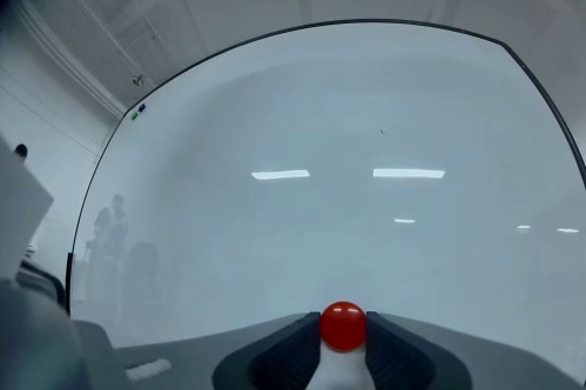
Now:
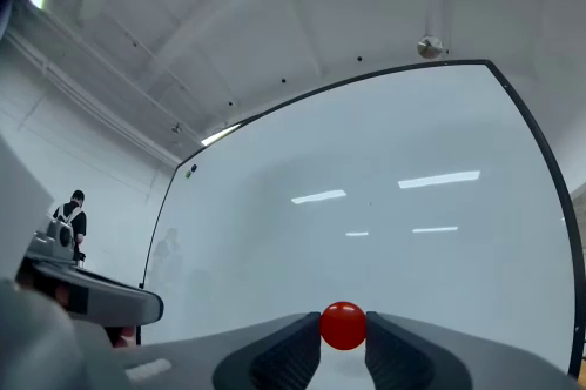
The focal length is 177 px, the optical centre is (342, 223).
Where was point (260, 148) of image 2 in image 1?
[223, 75]
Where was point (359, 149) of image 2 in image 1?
[361, 76]
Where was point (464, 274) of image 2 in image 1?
[503, 244]
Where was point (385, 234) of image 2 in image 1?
[398, 177]
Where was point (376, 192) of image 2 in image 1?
[383, 122]
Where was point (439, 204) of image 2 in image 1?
[469, 152]
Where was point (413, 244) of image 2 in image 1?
[439, 197]
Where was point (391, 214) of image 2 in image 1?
[406, 152]
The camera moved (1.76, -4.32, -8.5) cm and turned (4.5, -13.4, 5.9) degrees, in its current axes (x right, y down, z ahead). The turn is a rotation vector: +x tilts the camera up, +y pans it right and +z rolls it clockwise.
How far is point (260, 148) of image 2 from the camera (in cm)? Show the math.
Same point in image 1: (223, 75)
Lens distortion: too large to triangulate
Estimated depth ≈ 35.6 cm
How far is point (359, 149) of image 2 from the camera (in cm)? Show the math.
Same point in image 1: (361, 76)
Lens distortion: too large to triangulate
Estimated depth ≈ 25.4 cm
